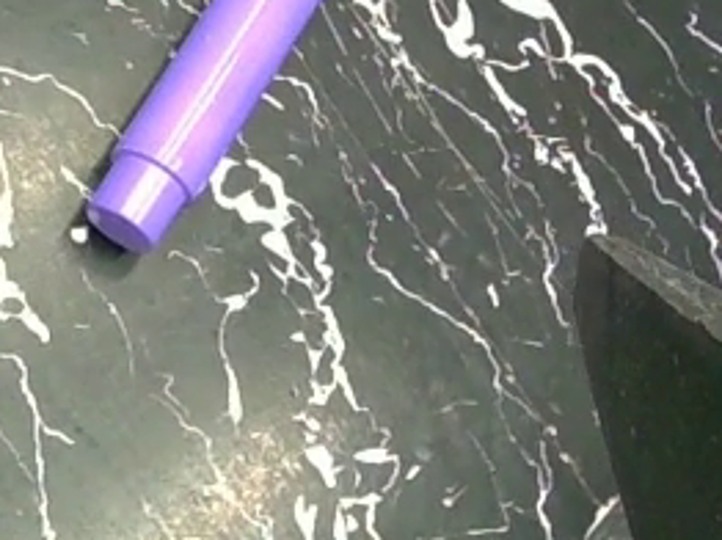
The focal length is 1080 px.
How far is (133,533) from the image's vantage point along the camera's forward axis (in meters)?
0.333

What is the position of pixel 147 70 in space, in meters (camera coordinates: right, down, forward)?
(-0.074, -0.070, 0.368)

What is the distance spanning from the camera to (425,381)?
0.400 meters

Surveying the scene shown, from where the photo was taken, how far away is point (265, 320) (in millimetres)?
372

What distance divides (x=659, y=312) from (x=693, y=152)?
1.320ft

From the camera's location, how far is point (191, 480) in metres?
0.346

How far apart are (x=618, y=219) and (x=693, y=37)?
0.117 meters

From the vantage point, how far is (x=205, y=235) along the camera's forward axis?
14.42 inches

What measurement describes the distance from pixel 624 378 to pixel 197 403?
9.19 inches

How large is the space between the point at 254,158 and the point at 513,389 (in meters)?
0.132

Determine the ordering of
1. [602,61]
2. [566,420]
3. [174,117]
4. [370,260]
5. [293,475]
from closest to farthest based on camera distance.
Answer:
[174,117] < [293,475] < [370,260] < [566,420] < [602,61]

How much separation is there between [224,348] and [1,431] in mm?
78

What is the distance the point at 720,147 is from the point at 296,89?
0.224 metres

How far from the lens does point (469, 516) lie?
0.397m

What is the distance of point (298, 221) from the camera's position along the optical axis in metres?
0.387

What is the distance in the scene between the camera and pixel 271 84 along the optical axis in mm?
393

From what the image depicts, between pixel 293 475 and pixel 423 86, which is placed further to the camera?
pixel 423 86

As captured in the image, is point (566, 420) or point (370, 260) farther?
point (566, 420)

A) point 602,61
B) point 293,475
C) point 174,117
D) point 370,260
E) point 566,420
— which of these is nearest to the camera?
point 174,117

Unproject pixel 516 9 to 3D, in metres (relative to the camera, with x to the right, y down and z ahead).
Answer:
(0.068, -0.114, 0.469)

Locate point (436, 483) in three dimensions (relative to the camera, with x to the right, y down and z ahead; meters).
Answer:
(0.026, 0.073, 0.393)

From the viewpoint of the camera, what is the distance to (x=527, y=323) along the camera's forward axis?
0.431 metres

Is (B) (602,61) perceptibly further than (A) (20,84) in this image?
Yes
